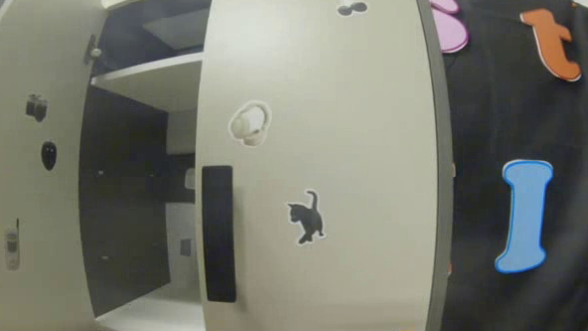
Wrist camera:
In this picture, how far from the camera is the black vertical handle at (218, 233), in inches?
About 12.3 in
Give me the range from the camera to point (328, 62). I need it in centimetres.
About 33.7 cm
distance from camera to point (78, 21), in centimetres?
About 37.4 cm
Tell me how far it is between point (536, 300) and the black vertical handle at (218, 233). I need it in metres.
About 0.766 m
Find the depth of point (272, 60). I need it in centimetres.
About 34.8 cm
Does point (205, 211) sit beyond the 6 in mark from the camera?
Yep
